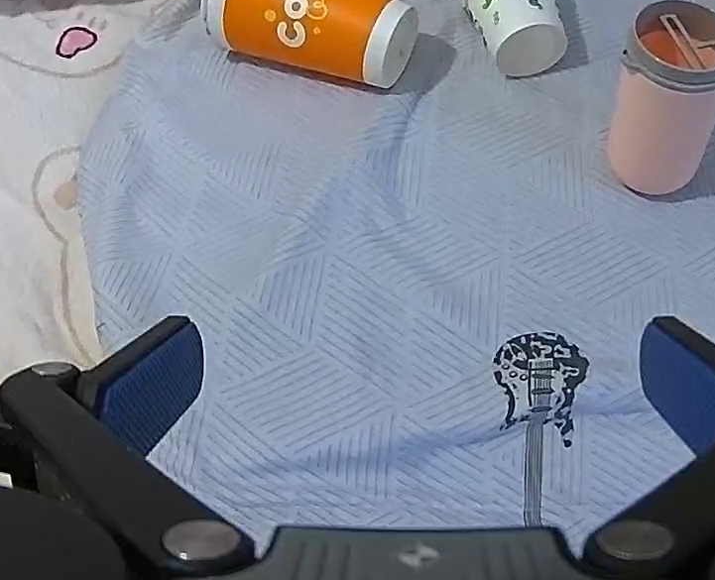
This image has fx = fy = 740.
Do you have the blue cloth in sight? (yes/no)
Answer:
Yes.
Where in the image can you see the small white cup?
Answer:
(x=508, y=6)
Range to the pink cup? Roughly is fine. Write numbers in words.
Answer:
Fourteen inches.
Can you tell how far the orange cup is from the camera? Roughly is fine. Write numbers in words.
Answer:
Eighteen inches.
